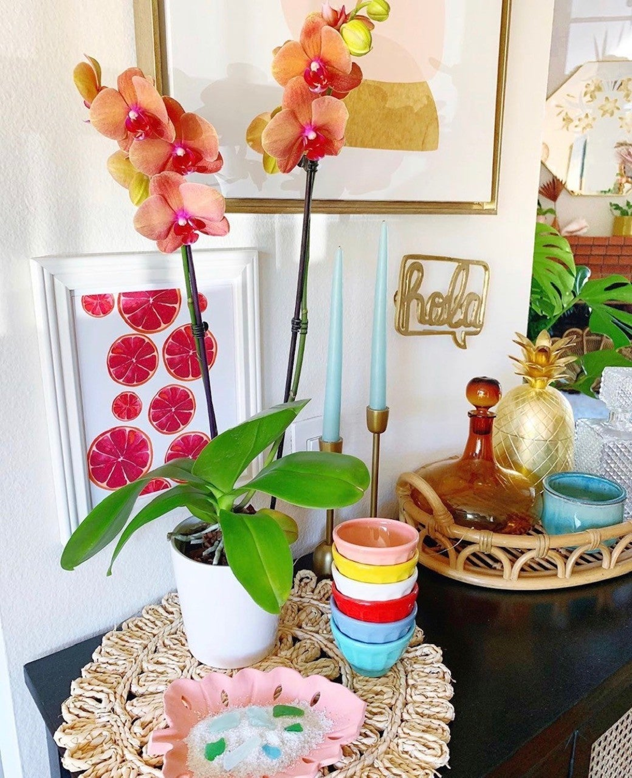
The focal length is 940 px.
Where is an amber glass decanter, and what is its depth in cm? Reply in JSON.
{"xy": [480, 475], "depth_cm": 126.7}
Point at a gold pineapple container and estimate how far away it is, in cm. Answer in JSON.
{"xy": [537, 413], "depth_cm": 134.8}
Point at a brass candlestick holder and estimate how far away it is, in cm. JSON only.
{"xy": [328, 542], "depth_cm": 120.8}
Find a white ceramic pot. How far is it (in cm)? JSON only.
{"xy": [221, 614], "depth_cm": 101.5}
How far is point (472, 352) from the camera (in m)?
1.47
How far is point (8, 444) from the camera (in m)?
1.02
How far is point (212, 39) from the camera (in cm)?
104.7
